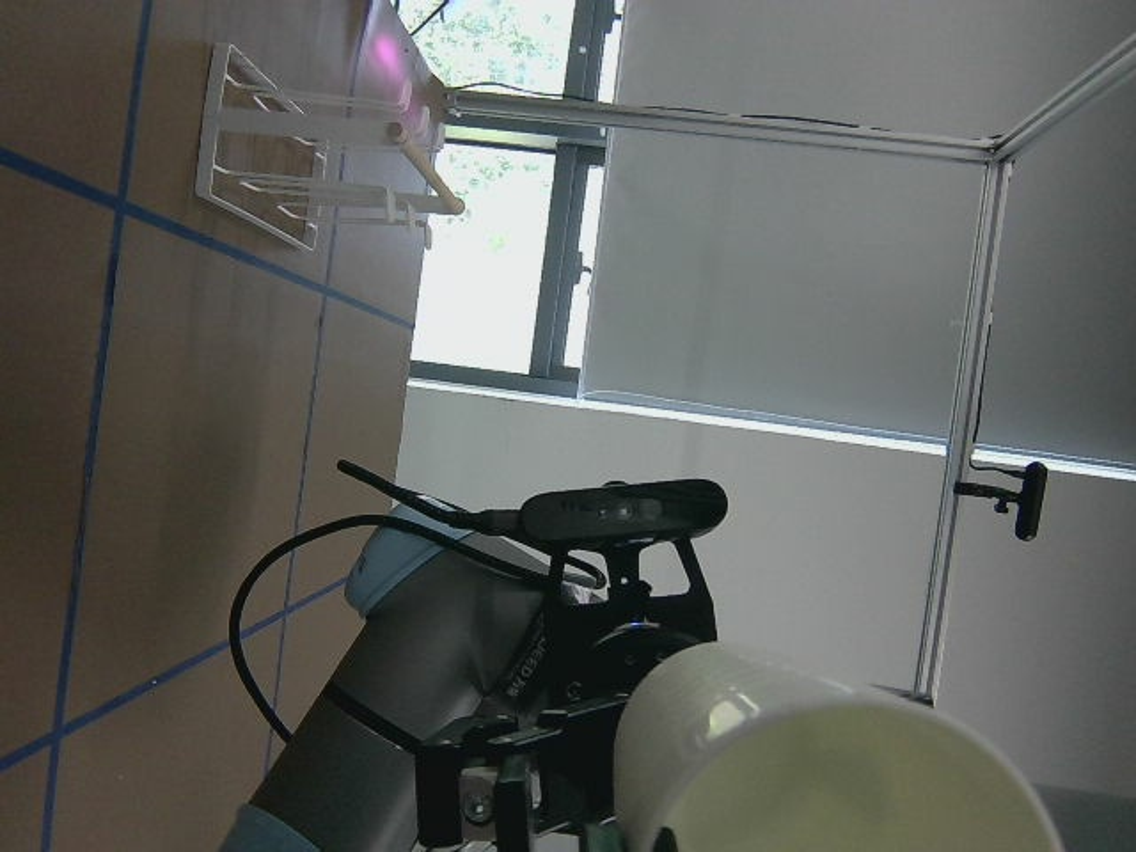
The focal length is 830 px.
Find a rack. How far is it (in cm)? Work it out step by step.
Position in the image: (274, 190)
Edges: (201, 133), (445, 183)
Size in pixels = √((445 - 201)² + (183 - 133)²) = 249 px
Real size ≈ 21.7 cm
Distance from the camera = focal length · real size / size in pixels = 830 · 21.7 / 249 = 72.3 cm
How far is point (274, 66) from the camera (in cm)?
80.5
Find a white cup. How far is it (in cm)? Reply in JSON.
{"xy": [771, 758], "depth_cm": 23.3}
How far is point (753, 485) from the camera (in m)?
2.44
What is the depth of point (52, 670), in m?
0.60
